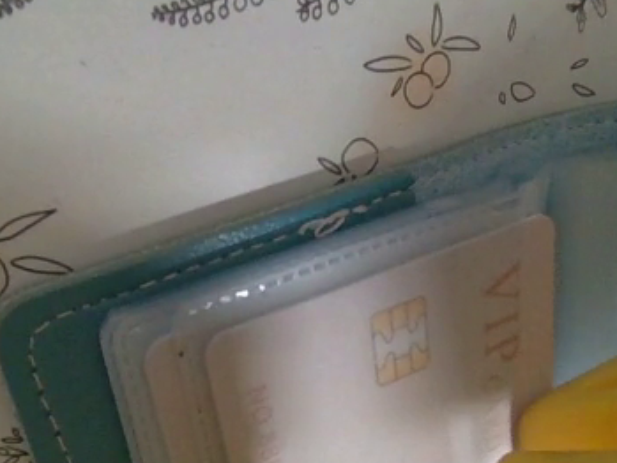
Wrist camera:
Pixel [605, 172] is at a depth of 108 mm.
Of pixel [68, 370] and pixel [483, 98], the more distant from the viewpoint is pixel [483, 98].
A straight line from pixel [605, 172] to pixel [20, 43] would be 84 mm long.
